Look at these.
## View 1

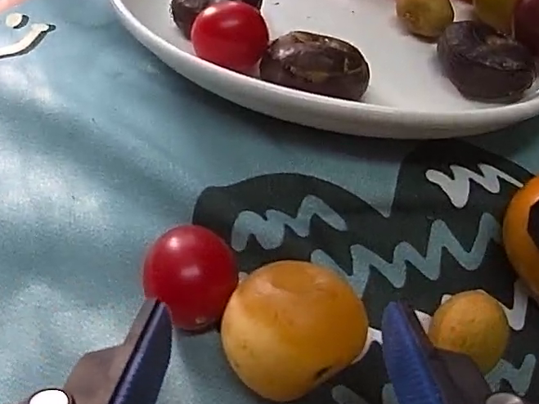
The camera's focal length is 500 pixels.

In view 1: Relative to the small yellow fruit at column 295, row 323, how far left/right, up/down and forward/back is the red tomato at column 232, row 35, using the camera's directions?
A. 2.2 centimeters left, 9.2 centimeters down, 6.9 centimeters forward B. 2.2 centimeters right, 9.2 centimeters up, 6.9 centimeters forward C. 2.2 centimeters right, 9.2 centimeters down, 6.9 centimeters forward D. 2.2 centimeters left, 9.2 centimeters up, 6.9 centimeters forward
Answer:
D
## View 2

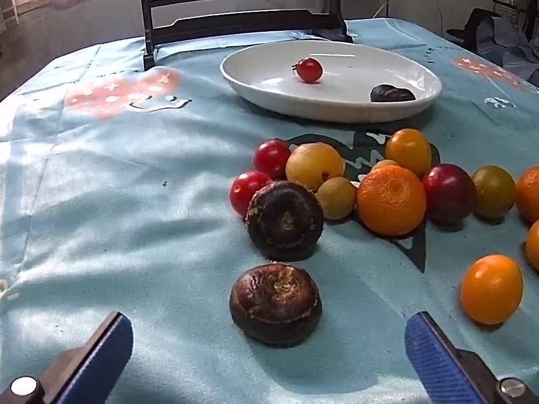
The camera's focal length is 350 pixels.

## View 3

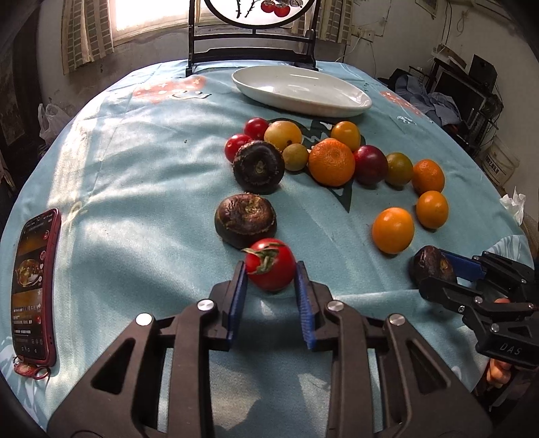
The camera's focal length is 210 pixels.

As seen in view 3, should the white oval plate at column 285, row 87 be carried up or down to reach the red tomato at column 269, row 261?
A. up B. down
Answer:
B
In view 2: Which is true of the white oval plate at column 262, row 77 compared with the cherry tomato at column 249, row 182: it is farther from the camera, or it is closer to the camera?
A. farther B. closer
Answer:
A
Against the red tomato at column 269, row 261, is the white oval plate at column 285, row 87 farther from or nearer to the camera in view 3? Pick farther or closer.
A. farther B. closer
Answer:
A
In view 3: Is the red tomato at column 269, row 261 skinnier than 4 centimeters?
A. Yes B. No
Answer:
A
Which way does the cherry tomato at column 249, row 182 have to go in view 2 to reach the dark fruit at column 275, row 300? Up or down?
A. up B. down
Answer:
B
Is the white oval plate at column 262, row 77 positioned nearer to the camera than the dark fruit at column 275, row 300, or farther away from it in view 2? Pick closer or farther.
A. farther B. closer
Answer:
A
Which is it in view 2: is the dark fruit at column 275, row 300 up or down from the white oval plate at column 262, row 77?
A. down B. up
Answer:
A
